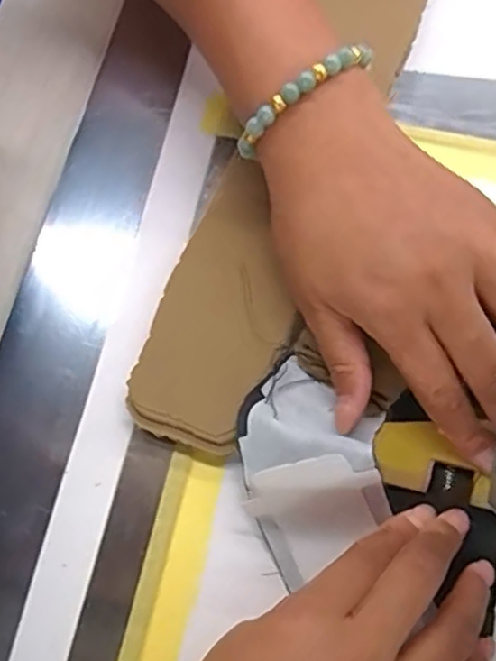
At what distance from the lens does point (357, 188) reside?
0.902ft

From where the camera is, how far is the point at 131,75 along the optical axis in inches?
15.04

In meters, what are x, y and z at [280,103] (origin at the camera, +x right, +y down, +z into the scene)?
(0.013, -0.089, 0.283)

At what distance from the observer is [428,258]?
0.259 m

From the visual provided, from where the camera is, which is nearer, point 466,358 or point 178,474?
point 466,358

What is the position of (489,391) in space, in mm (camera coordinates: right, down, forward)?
(96, 25, 260)

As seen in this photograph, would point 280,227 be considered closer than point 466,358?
No

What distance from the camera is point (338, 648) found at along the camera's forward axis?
0.206 m

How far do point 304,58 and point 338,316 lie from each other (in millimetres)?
102

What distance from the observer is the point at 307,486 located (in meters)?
0.259

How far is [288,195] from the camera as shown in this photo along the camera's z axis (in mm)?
290

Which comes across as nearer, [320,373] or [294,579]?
[294,579]

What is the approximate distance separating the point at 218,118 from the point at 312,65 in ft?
0.287

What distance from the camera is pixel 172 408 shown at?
0.290 metres

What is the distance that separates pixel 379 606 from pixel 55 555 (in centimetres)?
14.4

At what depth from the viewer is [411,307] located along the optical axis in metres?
0.259

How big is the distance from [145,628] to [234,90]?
0.233 meters

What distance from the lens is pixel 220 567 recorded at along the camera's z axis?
27.5 cm

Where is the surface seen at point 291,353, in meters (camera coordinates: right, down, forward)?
(0.020, 0.011, 0.302)

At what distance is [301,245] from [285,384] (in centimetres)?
6.1

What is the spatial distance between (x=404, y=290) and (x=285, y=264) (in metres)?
0.058
